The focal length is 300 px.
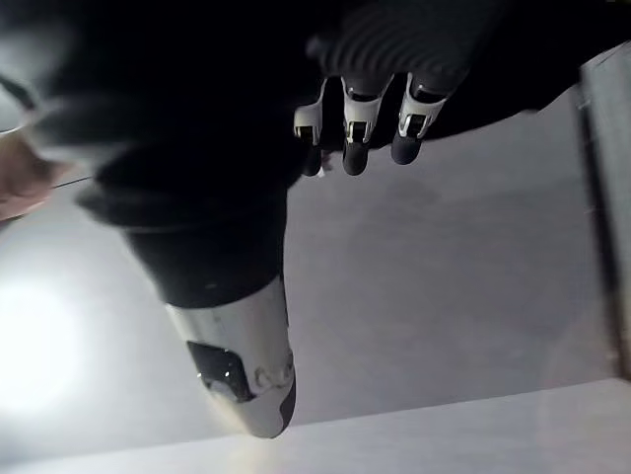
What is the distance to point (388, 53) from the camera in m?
0.071

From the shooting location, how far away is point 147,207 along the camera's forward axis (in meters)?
0.060

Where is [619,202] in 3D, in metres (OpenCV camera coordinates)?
(0.702, -0.096, 0.650)

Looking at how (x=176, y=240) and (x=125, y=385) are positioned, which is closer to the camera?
(x=176, y=240)

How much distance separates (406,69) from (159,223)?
72 mm

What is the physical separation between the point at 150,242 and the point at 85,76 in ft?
0.106

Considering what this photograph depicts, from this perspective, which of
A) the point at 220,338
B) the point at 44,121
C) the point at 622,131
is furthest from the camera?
the point at 622,131

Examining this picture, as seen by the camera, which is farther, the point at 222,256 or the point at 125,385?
the point at 125,385

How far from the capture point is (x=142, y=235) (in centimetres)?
6.5

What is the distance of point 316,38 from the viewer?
6.4 cm

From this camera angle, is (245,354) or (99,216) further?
(245,354)

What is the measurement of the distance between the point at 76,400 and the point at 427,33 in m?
1.369

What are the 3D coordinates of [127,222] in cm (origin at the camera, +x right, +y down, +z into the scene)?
(-3.7, -0.5, 6.2)

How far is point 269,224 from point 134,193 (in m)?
0.029

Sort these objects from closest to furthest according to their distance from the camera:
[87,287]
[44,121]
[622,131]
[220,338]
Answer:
[44,121]
[220,338]
[622,131]
[87,287]

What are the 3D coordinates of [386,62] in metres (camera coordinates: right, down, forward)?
(0.020, -0.045, 0.074)

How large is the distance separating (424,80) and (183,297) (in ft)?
0.470

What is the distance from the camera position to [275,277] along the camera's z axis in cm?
9.3

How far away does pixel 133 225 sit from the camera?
6.2cm

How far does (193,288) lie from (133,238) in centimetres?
1.8

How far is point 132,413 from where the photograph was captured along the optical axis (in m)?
0.986

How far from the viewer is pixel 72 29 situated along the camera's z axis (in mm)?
43

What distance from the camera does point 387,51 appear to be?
0.071 metres
